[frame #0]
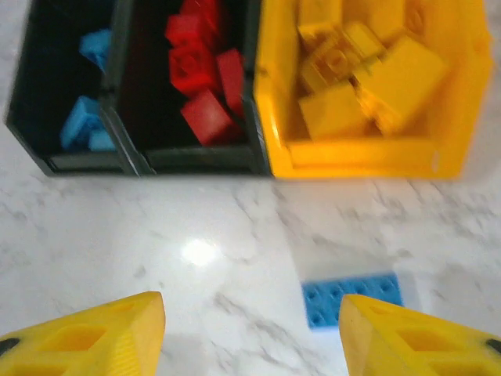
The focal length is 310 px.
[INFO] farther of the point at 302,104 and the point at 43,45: point at 43,45
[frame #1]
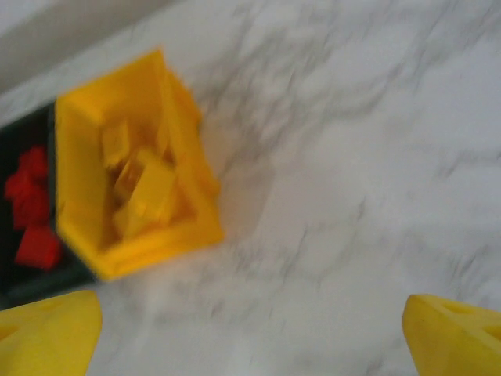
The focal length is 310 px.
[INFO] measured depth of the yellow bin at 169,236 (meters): 0.262
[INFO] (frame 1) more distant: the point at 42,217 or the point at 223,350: point at 42,217
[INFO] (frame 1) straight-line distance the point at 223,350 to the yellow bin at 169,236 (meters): 0.107
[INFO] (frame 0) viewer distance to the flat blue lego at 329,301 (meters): 0.208
